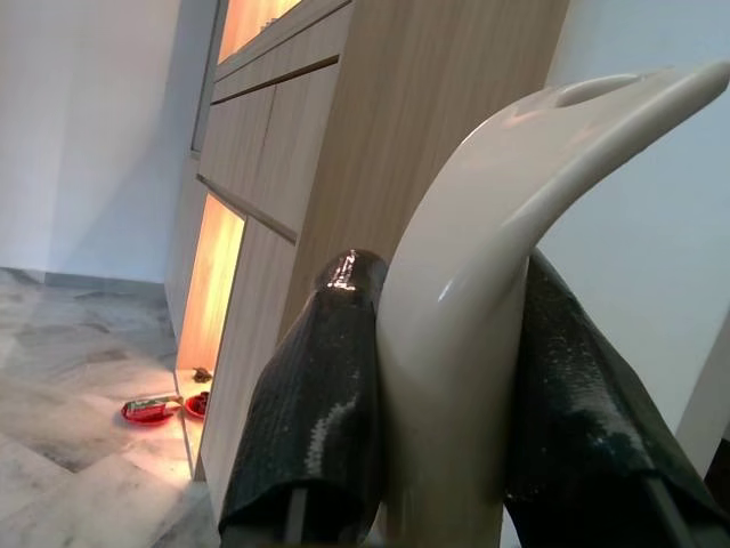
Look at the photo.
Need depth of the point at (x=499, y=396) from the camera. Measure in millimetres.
61 mm.
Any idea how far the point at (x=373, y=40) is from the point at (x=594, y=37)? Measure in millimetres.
420 mm.
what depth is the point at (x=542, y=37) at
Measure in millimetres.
880 mm.
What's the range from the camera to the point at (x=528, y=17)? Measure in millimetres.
857 mm.
